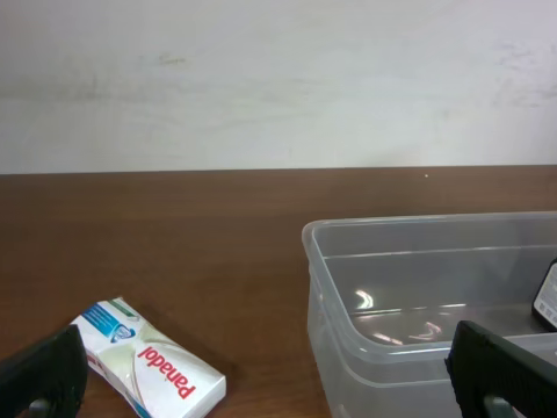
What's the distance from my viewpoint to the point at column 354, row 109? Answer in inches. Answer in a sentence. Relative to the camera, the point at column 354, row 109 sits at a depth of 24.1 inches.
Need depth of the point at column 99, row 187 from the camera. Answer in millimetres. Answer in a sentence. Looking through the camera, the point at column 99, row 187 is about 538 millimetres away.
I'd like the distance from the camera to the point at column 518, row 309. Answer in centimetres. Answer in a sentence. The distance from the camera to the point at column 518, row 309 is 36.7 centimetres.
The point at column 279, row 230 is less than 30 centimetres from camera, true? no
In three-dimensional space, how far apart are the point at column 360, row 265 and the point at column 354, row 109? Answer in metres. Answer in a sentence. The distance from the point at column 360, row 265 to the point at column 354, row 109 is 0.366 metres.
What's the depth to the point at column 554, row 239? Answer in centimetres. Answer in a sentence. The distance from the camera to the point at column 554, row 239 is 33.3 centimetres.
